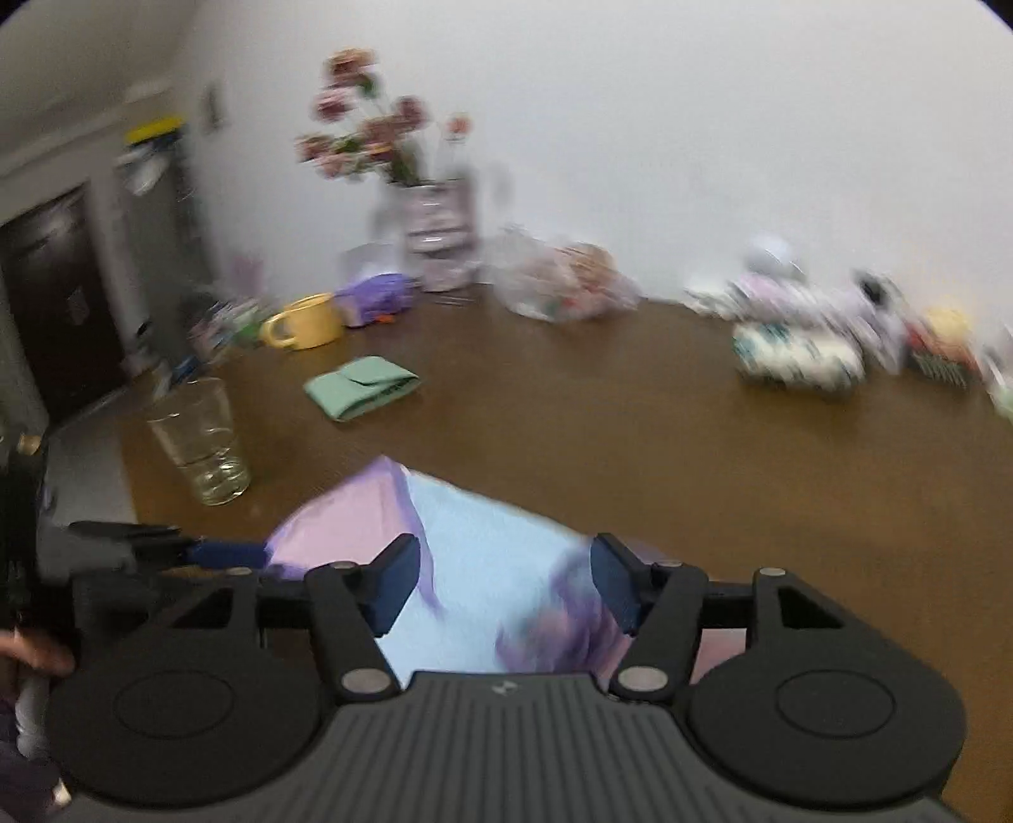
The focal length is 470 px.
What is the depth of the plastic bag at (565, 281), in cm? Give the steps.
Physical size: about 25.8 cm
Edge pixels: (485, 262), (639, 300)
Apparent size = sqrt((639 - 485)^2 + (300 - 262)^2) = 159 px
Distance from the camera = focal length * physical size / apparent size = 470 * 25.8 / 159 = 76.3 cm
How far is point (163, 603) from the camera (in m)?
0.16
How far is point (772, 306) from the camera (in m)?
0.42
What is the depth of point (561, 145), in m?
0.74
